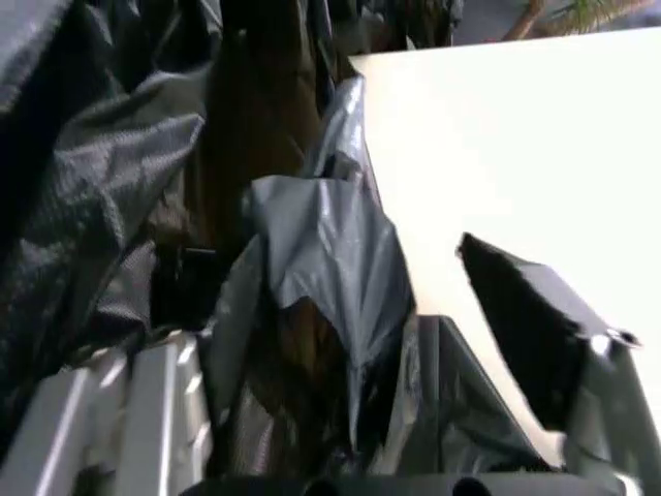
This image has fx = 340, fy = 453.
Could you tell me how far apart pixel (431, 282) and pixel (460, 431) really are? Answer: 0.162 m
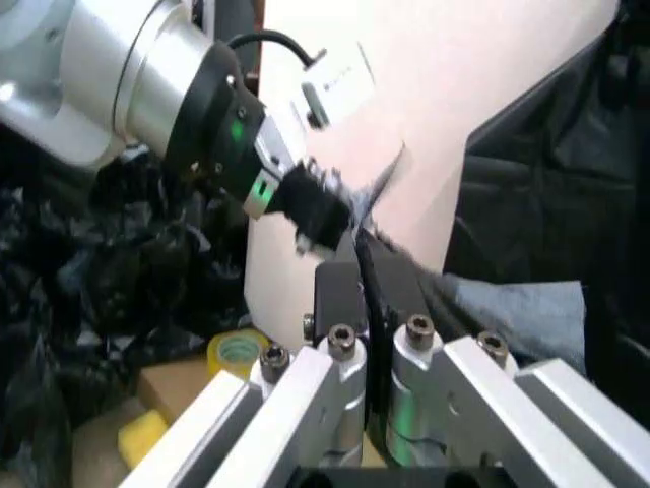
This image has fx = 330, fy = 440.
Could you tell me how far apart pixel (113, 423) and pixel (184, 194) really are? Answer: 0.331 m
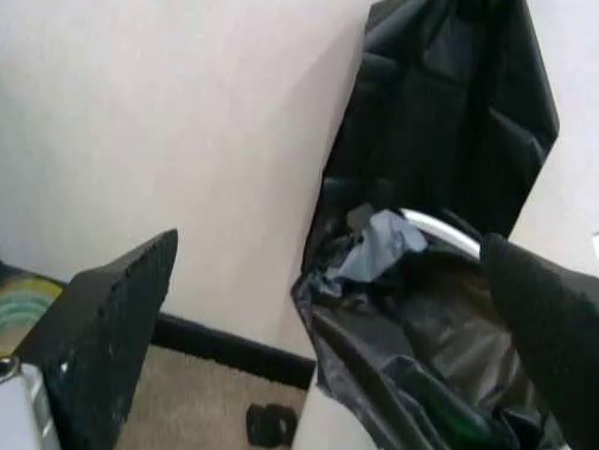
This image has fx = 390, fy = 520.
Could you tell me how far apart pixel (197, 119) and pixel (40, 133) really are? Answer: 0.209 m
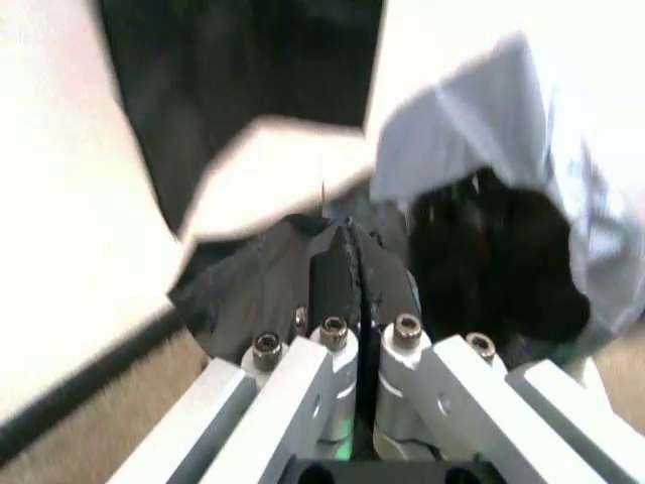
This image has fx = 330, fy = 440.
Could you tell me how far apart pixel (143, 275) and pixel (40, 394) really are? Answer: 0.156 m
